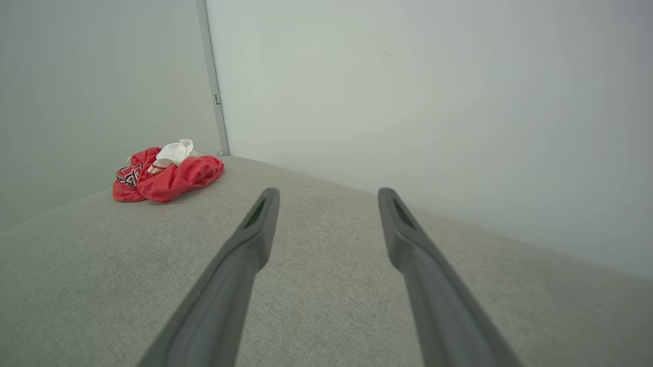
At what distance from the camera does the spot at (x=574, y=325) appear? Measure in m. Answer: 0.23 m.
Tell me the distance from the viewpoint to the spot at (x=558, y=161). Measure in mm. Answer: 443 mm.
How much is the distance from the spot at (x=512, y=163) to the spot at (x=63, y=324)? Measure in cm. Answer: 71 cm.
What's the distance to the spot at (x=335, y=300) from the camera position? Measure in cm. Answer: 25 cm.
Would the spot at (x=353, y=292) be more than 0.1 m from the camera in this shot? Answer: Yes.
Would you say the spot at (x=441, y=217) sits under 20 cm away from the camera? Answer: No.
